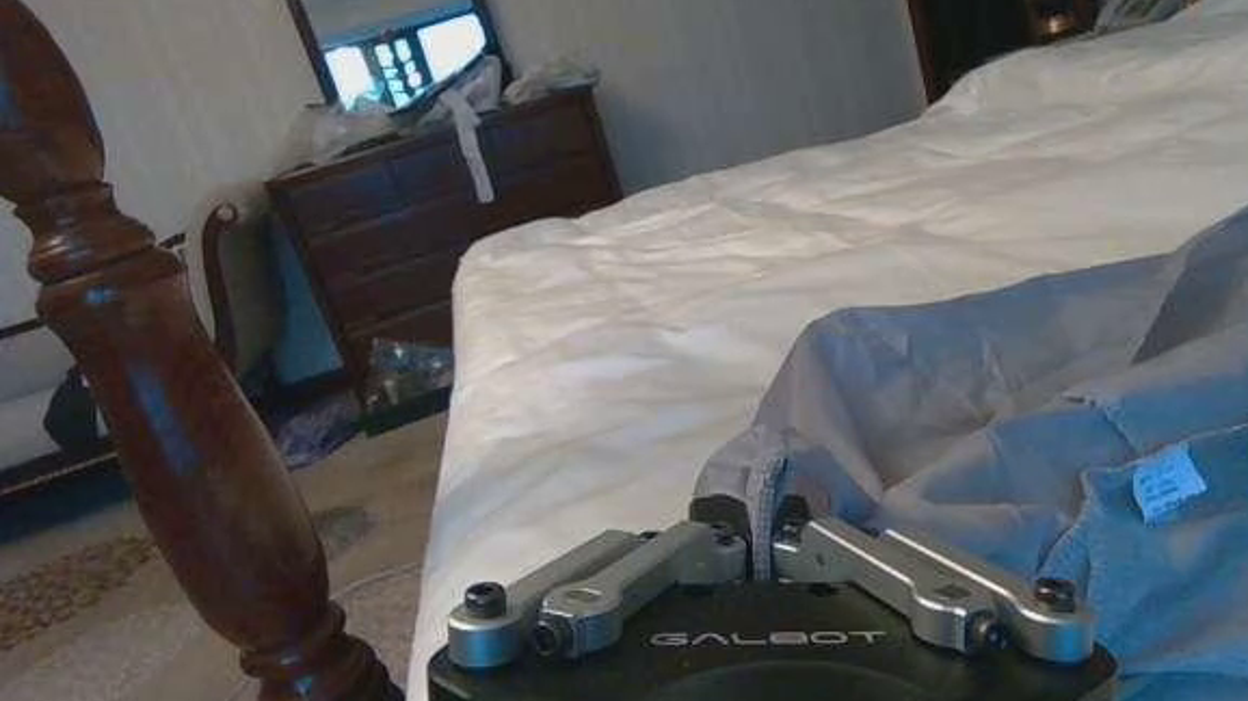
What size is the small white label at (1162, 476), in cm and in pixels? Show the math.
Physical size ≈ 2.0 cm
Edges: (1152, 456), (1179, 510)
Size in the image = √((1179 − 1152)² + (510 − 456)²) = 60 px
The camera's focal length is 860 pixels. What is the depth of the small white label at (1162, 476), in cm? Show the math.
Distance from the camera = focal length × physical size / size in the image = 860 × 2.0 / 60 = 28.7 cm
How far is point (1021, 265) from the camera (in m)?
0.733
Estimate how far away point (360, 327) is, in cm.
306.9
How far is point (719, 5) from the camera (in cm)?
366.4
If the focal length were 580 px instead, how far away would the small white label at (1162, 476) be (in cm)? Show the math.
Distance from the camera = focal length × physical size / size in the image = 580 × 2.0 / 60 = 19.3 cm
